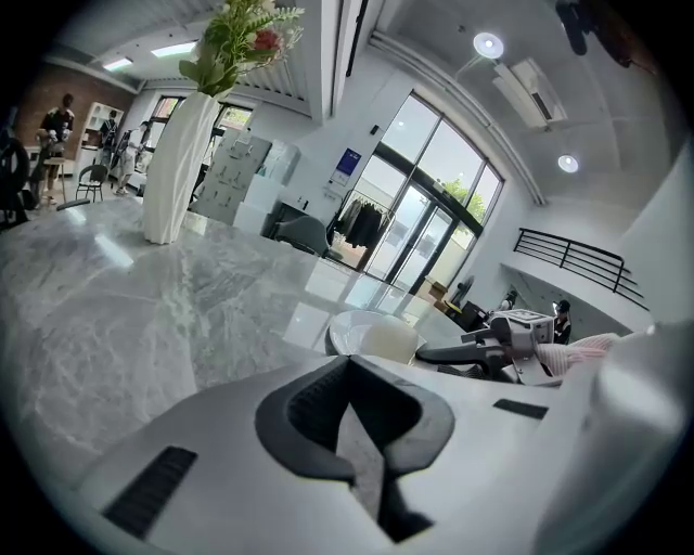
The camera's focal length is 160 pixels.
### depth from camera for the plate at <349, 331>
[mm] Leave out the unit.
235

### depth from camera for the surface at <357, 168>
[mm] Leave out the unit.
2650

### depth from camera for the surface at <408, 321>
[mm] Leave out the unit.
398

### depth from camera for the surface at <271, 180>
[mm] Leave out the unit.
2153

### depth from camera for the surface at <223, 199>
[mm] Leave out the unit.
2173

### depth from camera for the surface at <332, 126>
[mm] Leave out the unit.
2313

